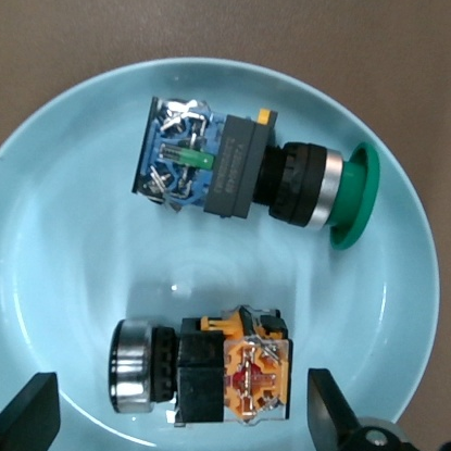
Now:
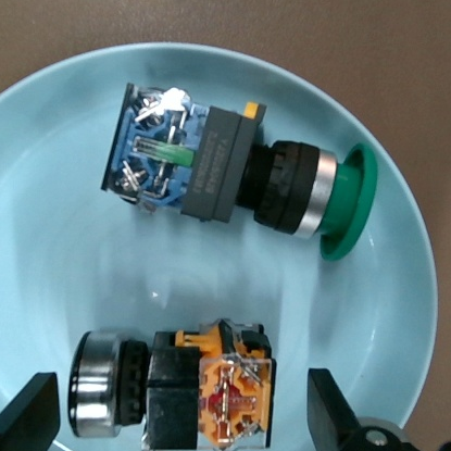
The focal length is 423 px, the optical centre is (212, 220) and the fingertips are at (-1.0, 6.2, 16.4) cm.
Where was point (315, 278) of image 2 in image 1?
[326, 266]
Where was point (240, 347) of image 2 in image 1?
[260, 329]
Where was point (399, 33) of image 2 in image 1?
[398, 37]
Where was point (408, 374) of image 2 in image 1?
[414, 352]
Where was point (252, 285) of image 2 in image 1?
[269, 273]
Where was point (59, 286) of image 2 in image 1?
[93, 280]
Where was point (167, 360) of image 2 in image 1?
[194, 343]
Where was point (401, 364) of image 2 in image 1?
[407, 343]
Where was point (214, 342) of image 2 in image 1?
[236, 326]
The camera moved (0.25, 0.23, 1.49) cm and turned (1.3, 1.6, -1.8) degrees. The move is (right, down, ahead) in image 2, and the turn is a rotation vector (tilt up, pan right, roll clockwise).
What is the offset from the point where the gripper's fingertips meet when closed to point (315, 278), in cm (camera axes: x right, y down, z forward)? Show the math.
In image 1: (326, 266)
Lens distortion: small
With the camera's turn undone = (326, 266) rotated by (-1.3, -1.6, 1.8) degrees = (312, 279)
Shift in x = 312 - 315 = -3 px, too small to triangulate
Depth ≈ 16.0 cm
Right of the camera = (x - centre x) * depth / focal length = (315 - 212) * 16.0 / 423 = 3.9 cm
Down from the camera = (y - centre y) * depth / focal length = (278 - 220) * 16.0 / 423 = 2.2 cm
From the fingertips = (right, down, depth) - fingertips = (3.9, 2.2, 16.0) - (-1.0, 6.2, 16.4) = (4.9, -4.0, -0.4) cm
Between the fingers? no
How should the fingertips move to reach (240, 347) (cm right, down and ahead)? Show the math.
In image 1: (260, 329)
Lens distortion: small
With the camera's turn undone = (260, 329) rotated by (-1.3, -1.6, 1.8) degrees = (245, 340)
Shift in y = 340 - 347 = -7 px, too small to triangulate
Depth ≈ 14.8 cm
Right of the camera = (x - centre x) * depth / focal length = (240 - 212) * 14.8 / 423 = 1.0 cm
Down from the camera = (y - centre y) * depth / focal length = (347 - 220) * 14.8 / 423 = 4.4 cm
From the fingertips = (right, down, depth) - fingertips = (1.0, 4.4, 14.8) - (-1.0, 6.2, 16.4) = (2.0, -1.8, -1.6) cm
Between the fingers? no
